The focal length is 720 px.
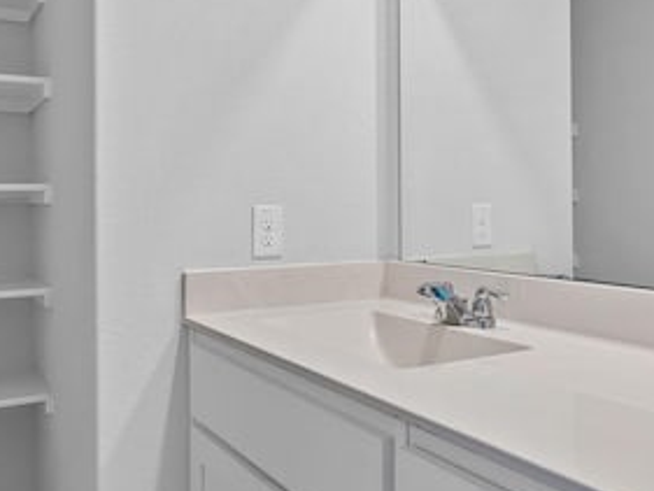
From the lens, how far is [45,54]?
2120mm

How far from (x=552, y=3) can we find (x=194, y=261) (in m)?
0.95

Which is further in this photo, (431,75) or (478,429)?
(431,75)

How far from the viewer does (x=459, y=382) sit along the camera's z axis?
1018mm

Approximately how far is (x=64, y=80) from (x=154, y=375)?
0.81 m

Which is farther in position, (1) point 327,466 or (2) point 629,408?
(1) point 327,466

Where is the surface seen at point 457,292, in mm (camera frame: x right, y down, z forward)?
(297, 103, 1641)

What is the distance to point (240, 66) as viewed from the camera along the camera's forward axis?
165cm

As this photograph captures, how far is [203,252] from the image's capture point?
163cm

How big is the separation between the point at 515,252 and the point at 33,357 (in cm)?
171

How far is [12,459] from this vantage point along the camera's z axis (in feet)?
8.06

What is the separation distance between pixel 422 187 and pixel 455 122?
0.61ft

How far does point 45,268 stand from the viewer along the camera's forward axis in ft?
7.04

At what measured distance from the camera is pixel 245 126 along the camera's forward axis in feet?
5.44

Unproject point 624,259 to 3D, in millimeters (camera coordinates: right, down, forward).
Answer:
(549, 23, 1326)

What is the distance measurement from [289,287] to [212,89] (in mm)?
500

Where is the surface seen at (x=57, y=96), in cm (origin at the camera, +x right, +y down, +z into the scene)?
(-74, -41, 193)

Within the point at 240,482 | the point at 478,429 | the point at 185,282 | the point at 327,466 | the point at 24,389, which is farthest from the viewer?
the point at 24,389

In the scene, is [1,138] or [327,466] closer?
[327,466]

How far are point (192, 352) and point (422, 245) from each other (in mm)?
615

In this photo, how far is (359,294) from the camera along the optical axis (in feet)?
5.99

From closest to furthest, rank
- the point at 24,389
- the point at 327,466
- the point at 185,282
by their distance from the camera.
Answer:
the point at 327,466 < the point at 185,282 < the point at 24,389

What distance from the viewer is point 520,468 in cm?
74
